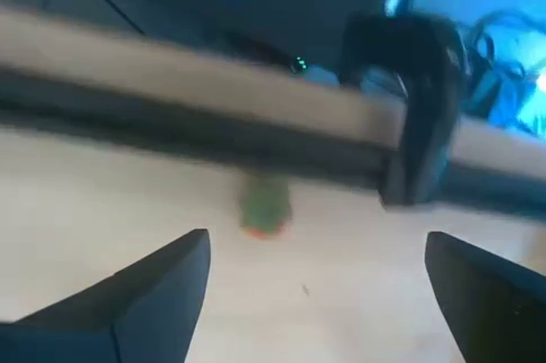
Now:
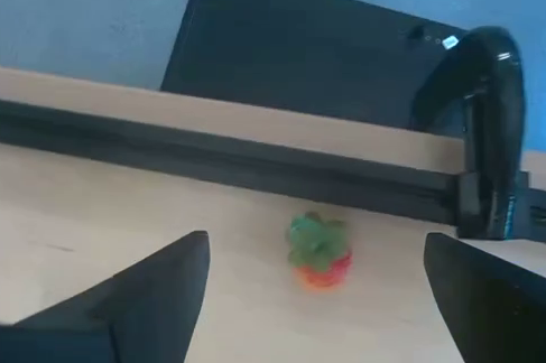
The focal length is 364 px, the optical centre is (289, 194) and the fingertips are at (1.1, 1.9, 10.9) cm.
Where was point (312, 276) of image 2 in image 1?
[260, 232]
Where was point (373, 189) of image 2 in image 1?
[317, 165]
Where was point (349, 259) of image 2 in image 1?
[290, 216]
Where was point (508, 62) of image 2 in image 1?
[456, 67]
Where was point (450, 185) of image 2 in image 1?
[382, 163]
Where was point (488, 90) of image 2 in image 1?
[433, 86]
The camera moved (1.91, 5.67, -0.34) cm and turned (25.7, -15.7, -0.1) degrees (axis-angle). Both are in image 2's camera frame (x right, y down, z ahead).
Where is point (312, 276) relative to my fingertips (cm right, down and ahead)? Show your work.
Same point in image 1: (260, 232)
Lens distortion: small
Without the rotation = (260, 232) rotated by (-25.7, 15.7, 0.1) degrees = (366, 422)
Disparity in y = 422 - 276 = 146 px
Pixels from centre = 422 - 194 = 228 px
Depth = (focal length * move down - pixels from centre * move ahead) / disparity = (364 * 5.67 - 228 * (-0.34)) / 146 = (2063.88 - (-77.52)) / 146 = 2141.4 / 146 = 14.7 cm
Right of the camera = (x - centre x) * depth / focal length = (312 - 289) * 14.7 / 364 = 0.9 cm
Down from the camera = (y - centre y) * depth / focal length = (276 - 194) * 14.7 / 364 = 3.3 cm
Offset = (right, down, depth) - fingertips = (0.9, 3.3, 14.7) - (1.1, 1.9, 10.9) = (-0.2, 1.4, 3.8) cm
If I closed now, would that point be between the fingertips? no
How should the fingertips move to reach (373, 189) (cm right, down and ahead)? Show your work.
Same point in image 1: (317, 165)
Lens distortion: small
Without the rotation = (317, 165) rotated by (-25.7, 15.7, 0.1) degrees = (430, 340)
Disparity in y = 340 - 189 = 151 px
Pixels from centre = 340 - 194 = 146 px
Depth = (focal length * move down - pixels from centre * move ahead) / disparity = (364 * 5.67 - 146 * (-0.34)) / 151 = (2063.88 - (-49.64)) / 151 = 2113.52 / 151 = 14.0 cm
Right of the camera = (x - centre x) * depth / focal length = (373 - 289) * 14.0 / 364 = 3.2 cm
Down from the camera = (y - centre y) * depth / focal length = (189 - 194) * 14.0 / 364 = -0.2 cm
Offset = (right, down, depth) - fingertips = (3.2, -0.2, 14.0) - (1.1, 1.9, 10.9) = (2.1, -2.1, 3.1) cm
If I closed now, would that point be between the fingertips? no
